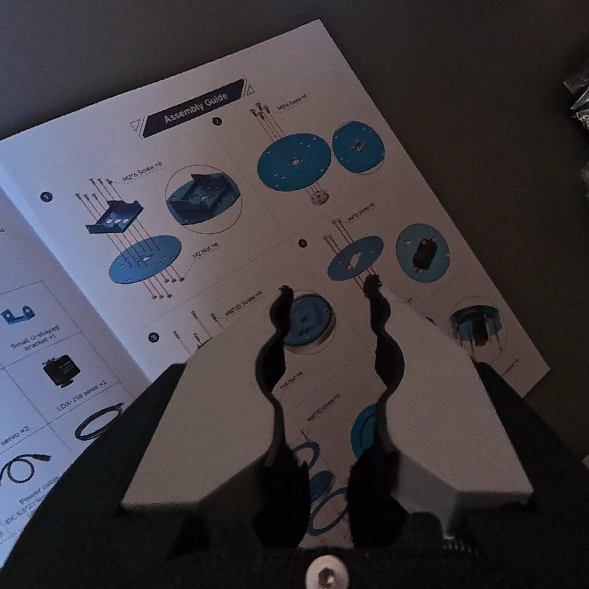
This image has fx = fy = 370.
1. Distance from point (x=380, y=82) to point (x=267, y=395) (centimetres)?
Close to 24.7 cm.
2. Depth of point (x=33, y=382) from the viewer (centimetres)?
I'd estimate 17.0 cm.
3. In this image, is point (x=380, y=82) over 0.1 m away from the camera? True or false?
true
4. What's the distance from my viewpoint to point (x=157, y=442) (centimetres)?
It's 7.5 cm away.
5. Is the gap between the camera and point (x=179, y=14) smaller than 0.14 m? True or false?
false
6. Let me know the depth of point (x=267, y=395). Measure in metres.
Roughly 0.086 m.
